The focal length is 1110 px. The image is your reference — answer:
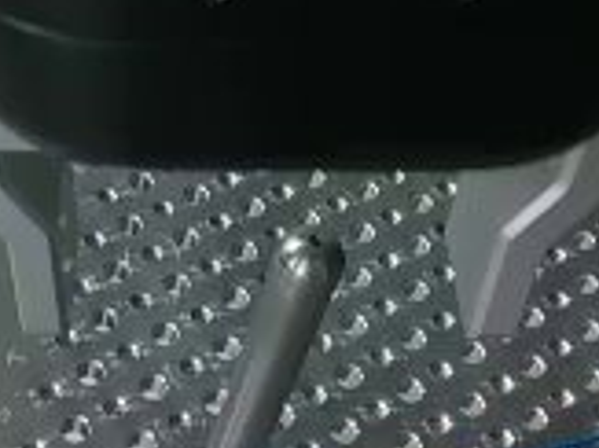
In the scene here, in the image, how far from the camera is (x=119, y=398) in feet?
1.097

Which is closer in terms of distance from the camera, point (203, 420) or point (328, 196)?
point (203, 420)

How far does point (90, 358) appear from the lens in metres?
0.340

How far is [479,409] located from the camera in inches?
14.42

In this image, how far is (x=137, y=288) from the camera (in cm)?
36.0

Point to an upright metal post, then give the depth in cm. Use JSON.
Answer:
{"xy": [255, 387], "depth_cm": 21.2}

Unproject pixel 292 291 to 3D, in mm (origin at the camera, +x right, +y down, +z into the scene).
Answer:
(-1, 11, 188)

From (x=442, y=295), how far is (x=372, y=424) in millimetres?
59

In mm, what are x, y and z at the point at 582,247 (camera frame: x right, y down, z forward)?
(102, 9, 416)

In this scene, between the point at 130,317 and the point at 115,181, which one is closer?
the point at 130,317

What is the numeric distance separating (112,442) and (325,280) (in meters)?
0.160

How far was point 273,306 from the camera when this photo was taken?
193 mm

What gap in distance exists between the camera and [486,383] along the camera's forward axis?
36.9cm

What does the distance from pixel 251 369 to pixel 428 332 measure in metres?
0.175

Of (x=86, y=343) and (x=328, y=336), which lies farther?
(x=328, y=336)

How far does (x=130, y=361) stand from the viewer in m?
0.343

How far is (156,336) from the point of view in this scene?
355 mm
